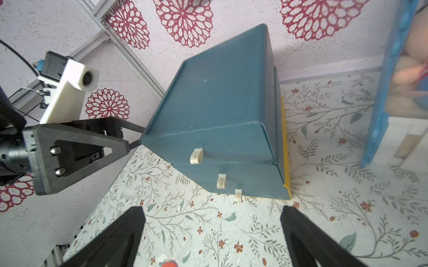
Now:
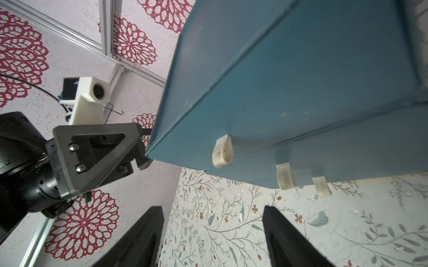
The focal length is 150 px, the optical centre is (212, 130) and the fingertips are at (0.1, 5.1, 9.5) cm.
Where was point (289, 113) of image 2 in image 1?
[233, 150]
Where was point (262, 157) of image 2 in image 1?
[212, 167]
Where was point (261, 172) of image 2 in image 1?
[209, 176]
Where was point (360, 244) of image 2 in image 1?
[246, 232]
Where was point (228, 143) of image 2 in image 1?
[201, 153]
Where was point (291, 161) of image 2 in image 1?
[227, 174]
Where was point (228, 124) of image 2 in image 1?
[204, 143]
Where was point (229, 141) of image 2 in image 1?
[202, 152]
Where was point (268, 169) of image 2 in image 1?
[213, 175]
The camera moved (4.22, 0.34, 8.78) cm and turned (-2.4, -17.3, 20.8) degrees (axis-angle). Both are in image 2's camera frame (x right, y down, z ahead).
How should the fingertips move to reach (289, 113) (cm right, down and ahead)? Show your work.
Same point in image 1: (233, 150)
Lens distortion: small, but non-square pixels can throw off triangulation
Depth ≈ 7.6 cm
Right of the camera = (x − centre x) × depth / focal length = (289 − 212) × 7.6 / 150 = 3.9 cm
Down from the camera = (y − centre y) × depth / focal length = (113 − 130) × 7.6 / 150 = -0.9 cm
Offset = (right, down, depth) − fingertips = (3.9, -0.9, 7.6) − (0.1, 5.1, 9.5) = (3.8, -6.0, -1.9) cm
Between the fingers? no
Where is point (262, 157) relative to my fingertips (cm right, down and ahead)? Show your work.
Same point in image 1: (212, 167)
Lens distortion: small
Without the rotation = (212, 167) rotated by (2.4, 17.3, -20.8) degrees = (271, 152)
Parallax in x = 271 − 262 = 9 px, too small to triangulate
Depth ≈ 13.8 cm
Right of the camera ≈ 4.6 cm
Down from the camera ≈ 2.3 cm
Offset = (right, down, depth) − fingertips = (4.6, 2.3, 13.8) − (0.1, 5.1, 9.5) = (4.5, -2.8, 4.3) cm
Between the fingers? no
